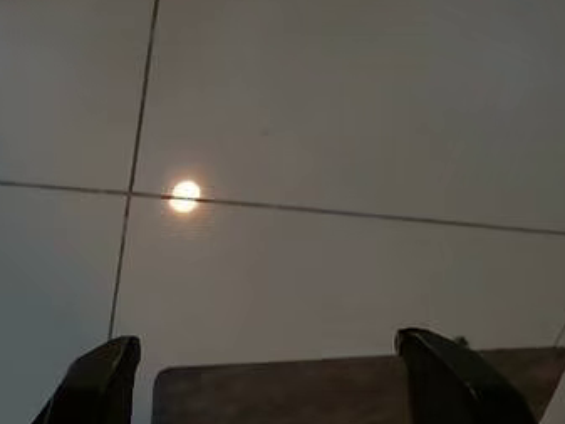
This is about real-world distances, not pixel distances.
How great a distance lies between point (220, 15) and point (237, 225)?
0.209 meters

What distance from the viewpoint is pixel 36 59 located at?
0.554 meters

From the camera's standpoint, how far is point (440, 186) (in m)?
0.744

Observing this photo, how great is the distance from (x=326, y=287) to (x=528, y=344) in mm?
316

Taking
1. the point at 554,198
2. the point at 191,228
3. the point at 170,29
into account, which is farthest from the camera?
the point at 554,198

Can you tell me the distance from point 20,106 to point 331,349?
1.468 ft

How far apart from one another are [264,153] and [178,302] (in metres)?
0.188

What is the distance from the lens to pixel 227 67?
60.2 cm

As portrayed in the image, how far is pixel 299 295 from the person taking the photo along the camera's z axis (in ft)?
2.472

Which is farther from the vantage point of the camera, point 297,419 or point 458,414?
point 297,419

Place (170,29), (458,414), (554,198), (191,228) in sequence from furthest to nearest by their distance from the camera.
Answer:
(554,198), (191,228), (170,29), (458,414)

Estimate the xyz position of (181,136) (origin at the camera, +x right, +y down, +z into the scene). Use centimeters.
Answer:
(-9.4, -7.0, 62.4)

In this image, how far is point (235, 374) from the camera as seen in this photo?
0.781 m

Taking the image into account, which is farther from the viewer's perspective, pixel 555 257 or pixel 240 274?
pixel 555 257

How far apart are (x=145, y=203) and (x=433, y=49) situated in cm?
30.6

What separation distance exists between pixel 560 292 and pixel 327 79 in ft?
1.453

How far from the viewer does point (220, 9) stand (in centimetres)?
57.7

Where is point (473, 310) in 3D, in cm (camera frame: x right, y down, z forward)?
(23.0, 12.1, 84.2)

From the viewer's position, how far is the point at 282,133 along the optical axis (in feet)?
2.132

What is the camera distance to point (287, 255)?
72.4 centimetres

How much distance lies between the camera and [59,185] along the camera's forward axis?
612mm

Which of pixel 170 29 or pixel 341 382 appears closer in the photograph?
pixel 170 29

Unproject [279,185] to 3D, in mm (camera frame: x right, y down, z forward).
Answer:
(-5, -26, 678)
